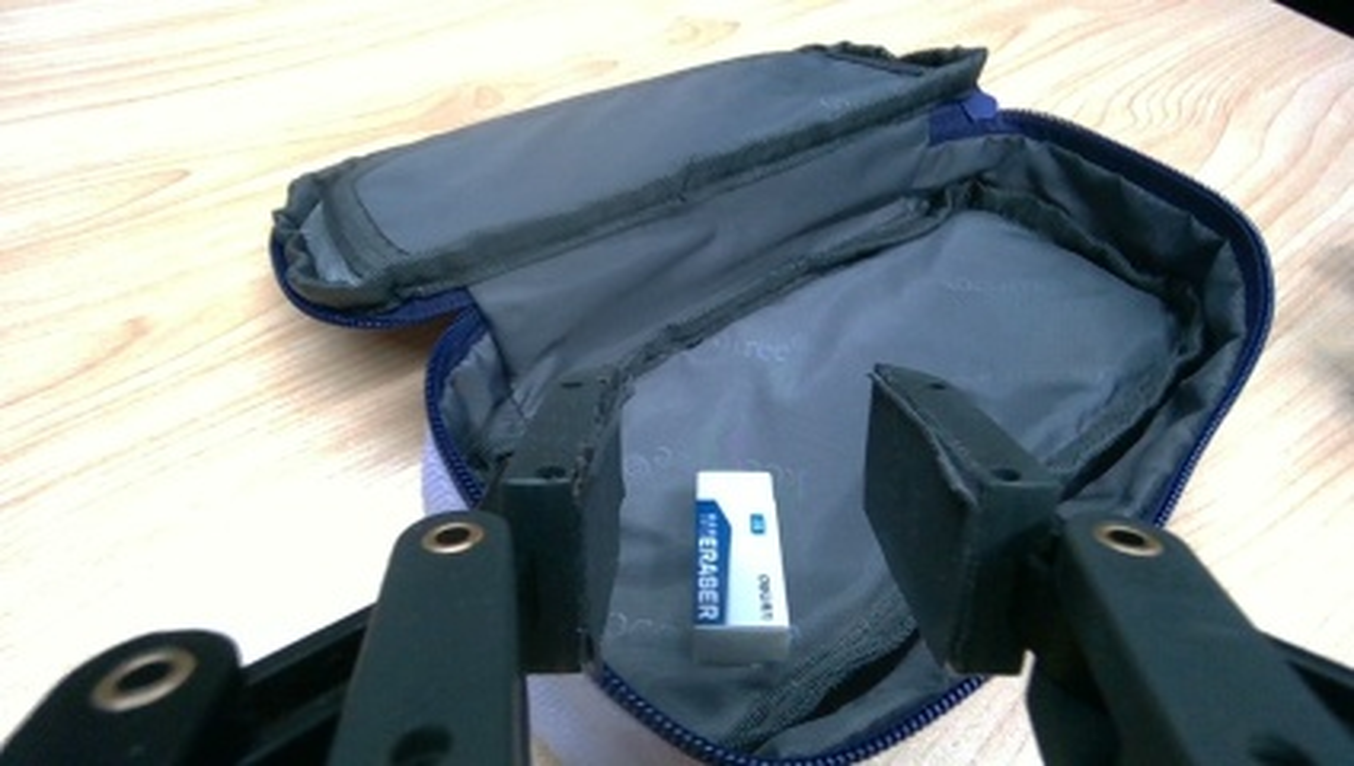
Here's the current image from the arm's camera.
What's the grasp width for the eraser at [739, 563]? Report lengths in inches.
roughly 0.7 inches
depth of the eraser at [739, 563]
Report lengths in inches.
roughly 5.5 inches
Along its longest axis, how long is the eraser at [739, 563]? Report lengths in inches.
roughly 1.5 inches
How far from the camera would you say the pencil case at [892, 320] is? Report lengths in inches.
roughly 8.1 inches
